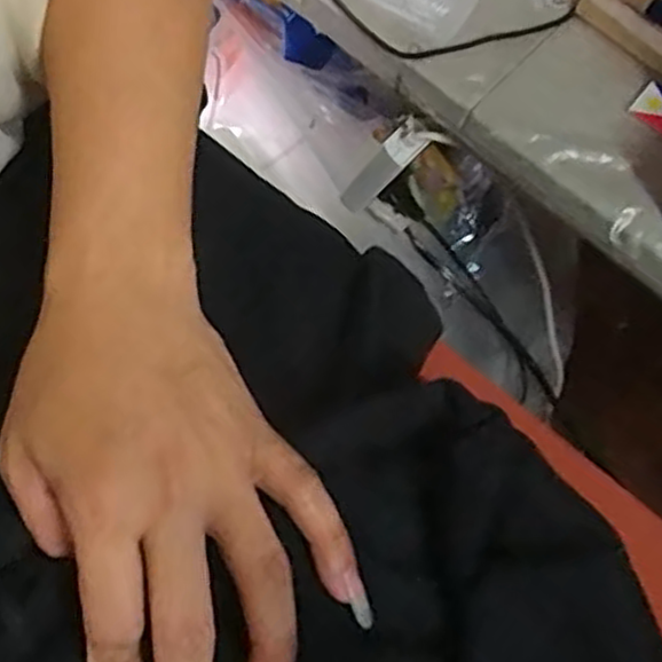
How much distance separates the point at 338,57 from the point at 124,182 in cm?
57.0

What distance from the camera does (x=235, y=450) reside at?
0.989ft

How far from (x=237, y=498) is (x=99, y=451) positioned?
0.05 metres

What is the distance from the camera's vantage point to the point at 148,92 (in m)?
0.30

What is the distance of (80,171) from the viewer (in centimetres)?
29.6

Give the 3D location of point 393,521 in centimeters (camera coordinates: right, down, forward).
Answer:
(2.1, 6.7, 32.1)

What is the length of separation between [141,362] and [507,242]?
584mm

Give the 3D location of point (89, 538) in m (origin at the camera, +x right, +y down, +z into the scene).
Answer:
(-0.080, 0.067, 0.277)

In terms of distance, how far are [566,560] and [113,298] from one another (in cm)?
17.9

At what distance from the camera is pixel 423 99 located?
581mm

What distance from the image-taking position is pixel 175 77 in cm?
30.5

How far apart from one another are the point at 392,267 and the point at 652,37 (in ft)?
0.95

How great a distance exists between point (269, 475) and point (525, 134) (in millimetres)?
338

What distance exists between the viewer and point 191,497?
282 millimetres

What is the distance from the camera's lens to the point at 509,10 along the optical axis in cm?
57.9

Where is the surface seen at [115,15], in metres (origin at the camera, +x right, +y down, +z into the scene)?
(-0.083, -0.121, 0.290)

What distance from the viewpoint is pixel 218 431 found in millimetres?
299

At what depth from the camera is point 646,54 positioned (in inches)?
21.87
